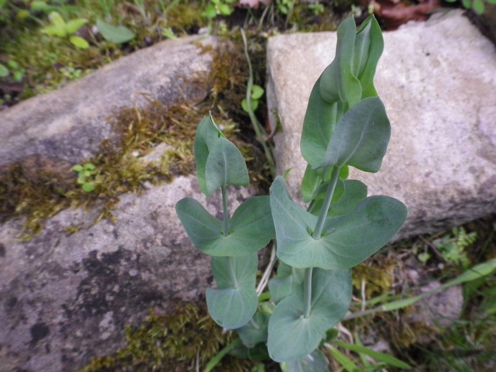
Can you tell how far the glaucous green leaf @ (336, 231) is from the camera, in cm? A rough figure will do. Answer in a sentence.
The glaucous green leaf @ (336, 231) sits about 21 cm away.
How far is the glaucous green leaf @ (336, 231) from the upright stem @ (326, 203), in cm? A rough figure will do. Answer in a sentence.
I get 2 cm.
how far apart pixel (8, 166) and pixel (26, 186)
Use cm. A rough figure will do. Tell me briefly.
Estimated: 2 cm.
